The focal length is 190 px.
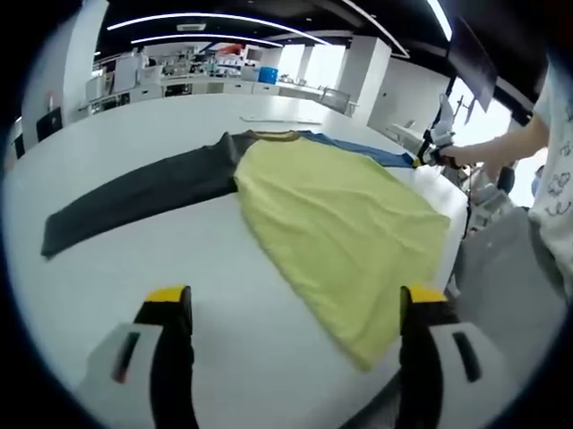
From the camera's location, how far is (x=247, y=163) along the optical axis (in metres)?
0.289

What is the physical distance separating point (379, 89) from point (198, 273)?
5.809 meters

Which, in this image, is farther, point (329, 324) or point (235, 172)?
point (235, 172)

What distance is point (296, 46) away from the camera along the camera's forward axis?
16.130 ft

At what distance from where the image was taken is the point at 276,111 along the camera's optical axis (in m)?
0.653

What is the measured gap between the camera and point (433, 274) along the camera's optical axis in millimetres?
196

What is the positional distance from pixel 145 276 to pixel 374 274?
0.224 metres

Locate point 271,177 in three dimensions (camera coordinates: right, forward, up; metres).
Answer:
(-0.032, 0.270, 0.046)

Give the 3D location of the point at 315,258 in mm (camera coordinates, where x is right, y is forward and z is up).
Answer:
(21, 182, -49)

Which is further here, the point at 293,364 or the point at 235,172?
the point at 235,172

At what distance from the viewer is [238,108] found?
1.944 ft

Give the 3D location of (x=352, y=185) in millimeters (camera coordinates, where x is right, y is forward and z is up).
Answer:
(100, 314, 41)

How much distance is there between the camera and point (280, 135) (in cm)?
42.1

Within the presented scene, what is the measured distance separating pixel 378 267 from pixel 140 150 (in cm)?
43.9

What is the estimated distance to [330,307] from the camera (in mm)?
144

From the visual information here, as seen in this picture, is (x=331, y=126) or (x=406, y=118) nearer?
(x=331, y=126)

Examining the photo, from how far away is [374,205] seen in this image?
285mm

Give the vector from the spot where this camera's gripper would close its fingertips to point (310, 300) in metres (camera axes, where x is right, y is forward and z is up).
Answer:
(0.016, 0.023, -0.028)

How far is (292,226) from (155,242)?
149mm

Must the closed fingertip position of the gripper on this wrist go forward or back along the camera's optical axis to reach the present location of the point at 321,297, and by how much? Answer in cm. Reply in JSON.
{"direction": "forward", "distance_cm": 2.7}

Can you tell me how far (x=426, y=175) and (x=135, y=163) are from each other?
807 mm

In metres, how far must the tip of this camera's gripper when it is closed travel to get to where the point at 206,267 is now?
0.078

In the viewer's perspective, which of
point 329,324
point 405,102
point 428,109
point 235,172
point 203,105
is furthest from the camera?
point 405,102

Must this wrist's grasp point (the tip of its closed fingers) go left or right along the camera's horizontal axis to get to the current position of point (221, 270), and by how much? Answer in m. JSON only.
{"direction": "left", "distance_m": 0.061}

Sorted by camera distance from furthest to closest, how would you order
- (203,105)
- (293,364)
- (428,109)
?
(428,109)
(203,105)
(293,364)

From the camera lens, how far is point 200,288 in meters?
0.131

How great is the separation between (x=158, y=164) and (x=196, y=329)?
0.255 m
